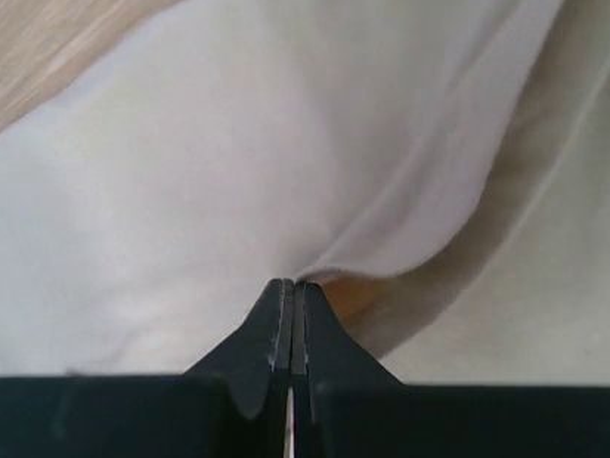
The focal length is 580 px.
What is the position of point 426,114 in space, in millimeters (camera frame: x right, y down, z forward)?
(33, -31, 159)

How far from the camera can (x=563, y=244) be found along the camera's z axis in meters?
0.151

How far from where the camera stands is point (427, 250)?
165 millimetres

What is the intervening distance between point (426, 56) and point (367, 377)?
0.100m

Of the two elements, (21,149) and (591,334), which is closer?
(591,334)

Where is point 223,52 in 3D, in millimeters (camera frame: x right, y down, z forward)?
(-26, -57, 188)

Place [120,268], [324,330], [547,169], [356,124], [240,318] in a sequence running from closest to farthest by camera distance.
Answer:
[324,330], [547,169], [356,124], [240,318], [120,268]

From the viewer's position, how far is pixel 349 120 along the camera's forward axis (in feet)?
0.564

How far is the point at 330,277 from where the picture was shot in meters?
0.183

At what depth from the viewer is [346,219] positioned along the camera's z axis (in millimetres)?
181

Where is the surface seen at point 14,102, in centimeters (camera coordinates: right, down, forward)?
(-13.3, -5.8, 26.2)

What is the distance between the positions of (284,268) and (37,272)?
15.2 cm

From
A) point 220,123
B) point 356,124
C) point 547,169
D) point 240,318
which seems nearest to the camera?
point 547,169

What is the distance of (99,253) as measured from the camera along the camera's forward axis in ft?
0.836

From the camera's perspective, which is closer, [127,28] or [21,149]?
[127,28]

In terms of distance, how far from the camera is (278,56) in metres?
0.178

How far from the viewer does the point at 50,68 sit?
24.1cm

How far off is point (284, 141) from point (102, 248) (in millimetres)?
112

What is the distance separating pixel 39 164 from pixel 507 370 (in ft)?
0.690

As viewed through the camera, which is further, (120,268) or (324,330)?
(120,268)

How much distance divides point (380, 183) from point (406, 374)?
0.206ft

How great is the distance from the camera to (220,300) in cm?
22.2

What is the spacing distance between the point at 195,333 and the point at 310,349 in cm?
14.5
